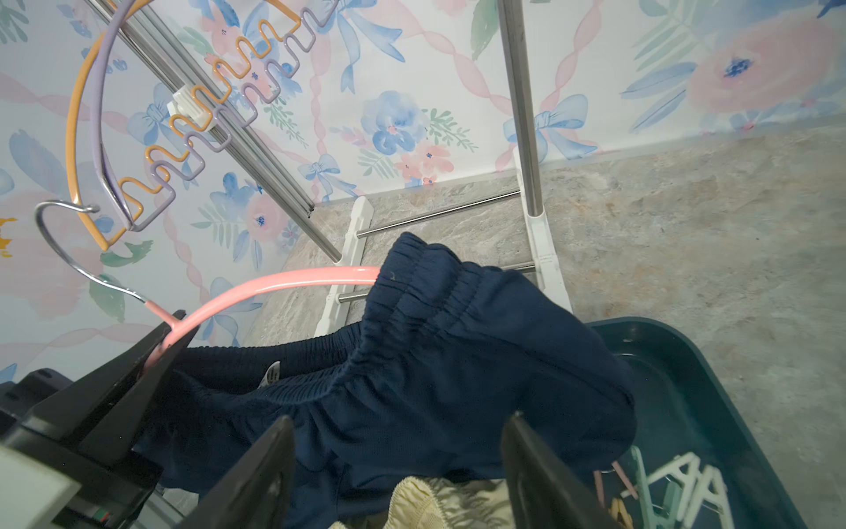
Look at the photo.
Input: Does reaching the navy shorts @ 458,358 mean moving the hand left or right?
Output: Right!
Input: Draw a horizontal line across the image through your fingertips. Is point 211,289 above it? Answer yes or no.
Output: Yes.
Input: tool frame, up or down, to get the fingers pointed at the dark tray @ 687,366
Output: In gripper coordinates, the vertical direction toward the dark tray @ 687,366 is down.
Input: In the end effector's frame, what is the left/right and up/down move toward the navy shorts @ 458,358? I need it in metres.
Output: It's 0.030 metres right and 0.034 metres down in the gripper's frame.
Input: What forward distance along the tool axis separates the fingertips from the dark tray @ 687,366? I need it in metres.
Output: Around 0.170 metres forward.
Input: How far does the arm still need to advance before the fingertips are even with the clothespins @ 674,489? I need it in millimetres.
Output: 106 millimetres in the pointing direction.
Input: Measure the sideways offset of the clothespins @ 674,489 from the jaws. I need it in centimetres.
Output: 26.1 centimetres right, roughly.
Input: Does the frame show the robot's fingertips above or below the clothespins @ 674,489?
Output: The robot's fingertips appear above the clothespins @ 674,489 in the frame.
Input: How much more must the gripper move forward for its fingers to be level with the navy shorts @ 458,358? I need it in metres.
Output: Around 0.069 metres forward.
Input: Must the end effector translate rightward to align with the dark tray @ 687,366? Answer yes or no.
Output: yes
